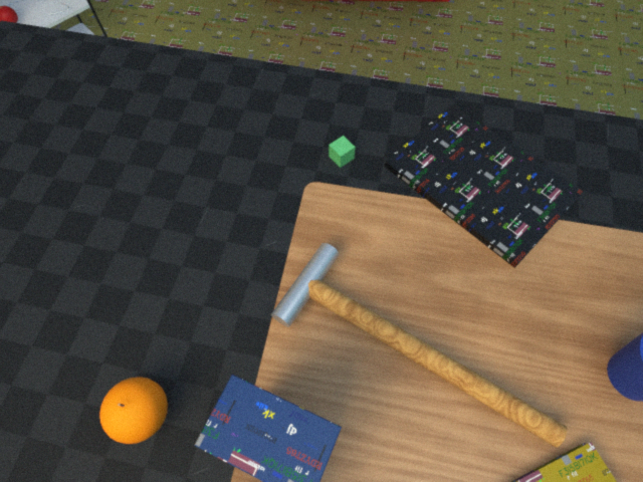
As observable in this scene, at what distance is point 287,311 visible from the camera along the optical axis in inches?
20.41

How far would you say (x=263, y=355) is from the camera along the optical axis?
52.1cm

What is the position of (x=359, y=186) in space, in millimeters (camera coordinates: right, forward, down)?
(53, 630, -77)

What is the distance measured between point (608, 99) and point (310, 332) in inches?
67.28

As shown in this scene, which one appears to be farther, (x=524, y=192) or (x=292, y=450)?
(x=524, y=192)

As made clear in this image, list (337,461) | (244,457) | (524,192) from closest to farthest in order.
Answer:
(244,457) < (337,461) < (524,192)

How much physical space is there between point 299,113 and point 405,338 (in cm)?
38.1

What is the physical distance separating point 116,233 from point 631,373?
62.4cm

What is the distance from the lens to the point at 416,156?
0.64 meters

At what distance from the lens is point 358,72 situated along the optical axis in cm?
175.6

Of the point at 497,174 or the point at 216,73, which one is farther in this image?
the point at 216,73

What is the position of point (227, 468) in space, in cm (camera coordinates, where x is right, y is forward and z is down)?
(-9.8, 46.8, 23.7)

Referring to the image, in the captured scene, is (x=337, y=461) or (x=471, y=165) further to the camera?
(x=471, y=165)

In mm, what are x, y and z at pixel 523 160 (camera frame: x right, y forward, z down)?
(285, 632, -114)

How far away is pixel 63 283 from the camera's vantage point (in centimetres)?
56.4

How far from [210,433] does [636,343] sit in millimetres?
421

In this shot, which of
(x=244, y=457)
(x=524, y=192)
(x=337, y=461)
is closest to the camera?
(x=244, y=457)

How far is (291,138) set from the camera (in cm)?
67.0

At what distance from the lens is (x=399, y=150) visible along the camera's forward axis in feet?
2.10

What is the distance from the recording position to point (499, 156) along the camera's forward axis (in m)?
0.64

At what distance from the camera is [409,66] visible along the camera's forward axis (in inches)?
69.67

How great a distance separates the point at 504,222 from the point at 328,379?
0.30 metres

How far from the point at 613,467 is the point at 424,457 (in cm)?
19.5
